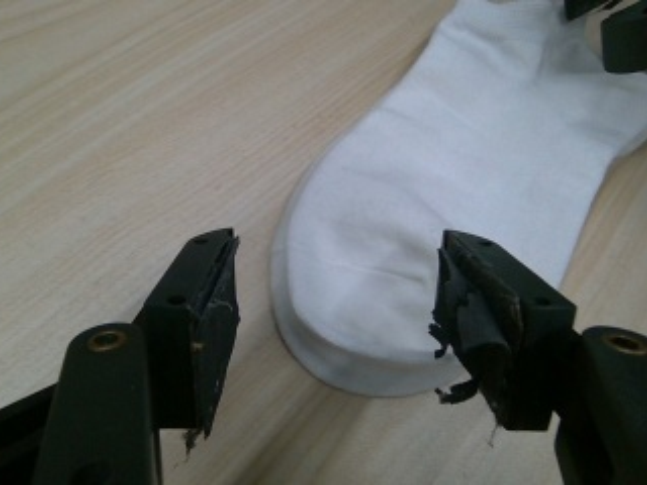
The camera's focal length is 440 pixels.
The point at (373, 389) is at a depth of 4.7 inches.
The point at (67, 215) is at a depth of 5.0 inches.
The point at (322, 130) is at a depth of 6.3 inches.
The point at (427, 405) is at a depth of 4.8 inches.
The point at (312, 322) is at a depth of 4.7 inches.
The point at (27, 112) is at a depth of 5.5 inches.
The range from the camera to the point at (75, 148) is 5.4 inches.
